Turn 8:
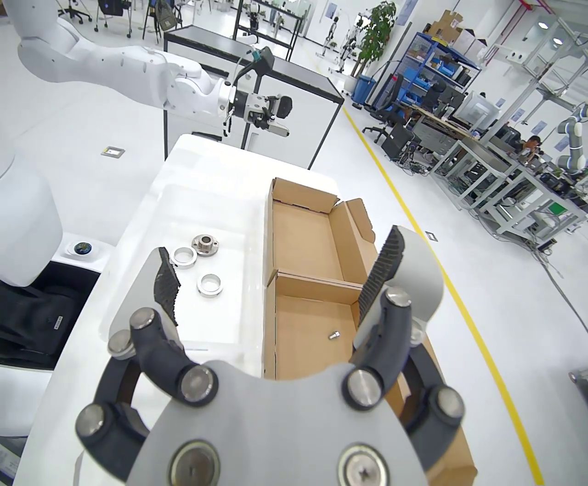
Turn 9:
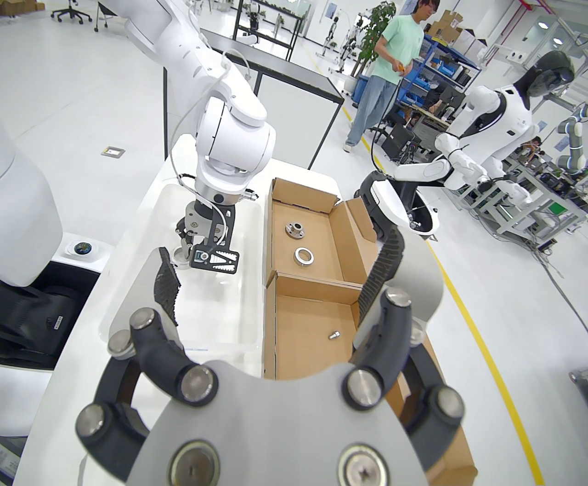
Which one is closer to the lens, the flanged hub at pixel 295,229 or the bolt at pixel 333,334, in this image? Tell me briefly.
The bolt, I think.
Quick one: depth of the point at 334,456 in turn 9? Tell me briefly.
Approximately 0.05m.
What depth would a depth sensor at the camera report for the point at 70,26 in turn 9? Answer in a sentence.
The depth is 3.15m.
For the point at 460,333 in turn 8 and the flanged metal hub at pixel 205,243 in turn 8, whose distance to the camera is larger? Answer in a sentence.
The point at 460,333 in turn 8 is further.
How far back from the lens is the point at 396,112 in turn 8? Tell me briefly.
Somewhere near 3.88m.
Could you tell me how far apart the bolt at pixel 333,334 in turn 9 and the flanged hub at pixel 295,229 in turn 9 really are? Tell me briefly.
About 0.27m apart.
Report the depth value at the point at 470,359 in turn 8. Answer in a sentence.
It's roughly 1.43m from the lens.
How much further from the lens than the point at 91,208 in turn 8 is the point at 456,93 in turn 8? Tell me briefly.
About 1.95m further away.
